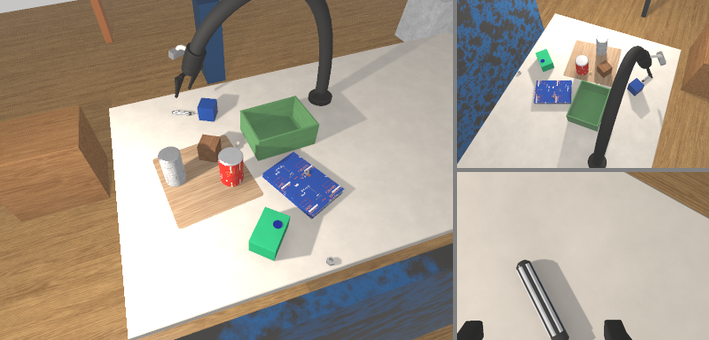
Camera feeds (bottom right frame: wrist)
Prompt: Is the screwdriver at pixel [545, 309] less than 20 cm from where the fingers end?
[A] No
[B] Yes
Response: [B] Yes

